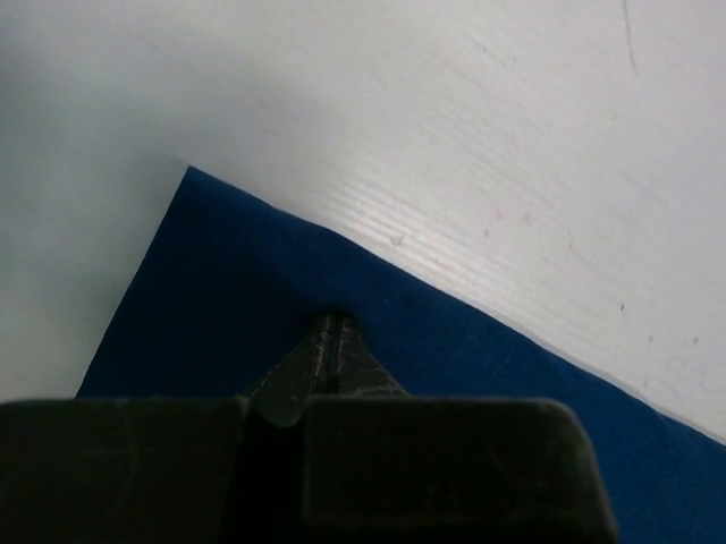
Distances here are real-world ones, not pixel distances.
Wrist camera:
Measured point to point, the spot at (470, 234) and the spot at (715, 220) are 3.9 inches apart.
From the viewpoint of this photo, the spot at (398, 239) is 5.9 inches away.
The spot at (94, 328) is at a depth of 5.6 inches.
